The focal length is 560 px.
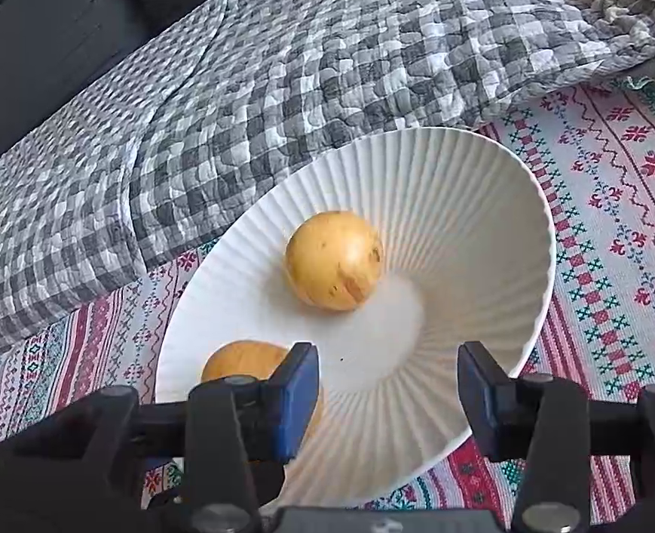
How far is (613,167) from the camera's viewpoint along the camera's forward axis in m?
0.25

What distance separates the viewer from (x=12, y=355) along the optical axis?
18.87 inches

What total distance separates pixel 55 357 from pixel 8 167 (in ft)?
1.94

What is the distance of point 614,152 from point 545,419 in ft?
0.74

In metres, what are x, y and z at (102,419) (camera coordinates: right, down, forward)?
(-0.037, 0.025, 0.083)

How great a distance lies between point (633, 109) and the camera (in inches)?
10.76

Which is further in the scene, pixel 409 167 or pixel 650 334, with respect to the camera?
pixel 409 167

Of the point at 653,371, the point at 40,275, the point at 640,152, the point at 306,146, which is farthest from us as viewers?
the point at 40,275

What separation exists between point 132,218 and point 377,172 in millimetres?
219

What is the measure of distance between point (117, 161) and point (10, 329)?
20.8cm

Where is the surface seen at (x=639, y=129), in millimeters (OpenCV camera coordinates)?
(163, -71, 256)

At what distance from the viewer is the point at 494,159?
0.25 meters

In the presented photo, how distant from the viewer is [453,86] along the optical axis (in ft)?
1.02

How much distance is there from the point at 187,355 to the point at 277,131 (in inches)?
6.51

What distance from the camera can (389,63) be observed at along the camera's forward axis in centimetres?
34.4

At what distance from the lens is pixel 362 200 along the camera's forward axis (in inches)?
12.28

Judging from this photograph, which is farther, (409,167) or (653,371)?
(409,167)

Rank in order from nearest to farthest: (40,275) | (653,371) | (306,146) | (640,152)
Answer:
1. (653,371)
2. (640,152)
3. (306,146)
4. (40,275)

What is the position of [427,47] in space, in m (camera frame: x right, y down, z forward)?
(0.062, -0.137, 0.332)

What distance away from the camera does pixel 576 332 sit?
0.21m

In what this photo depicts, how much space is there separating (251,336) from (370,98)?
0.16 metres

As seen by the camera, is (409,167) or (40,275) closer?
(409,167)

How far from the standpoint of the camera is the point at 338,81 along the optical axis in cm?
35.8
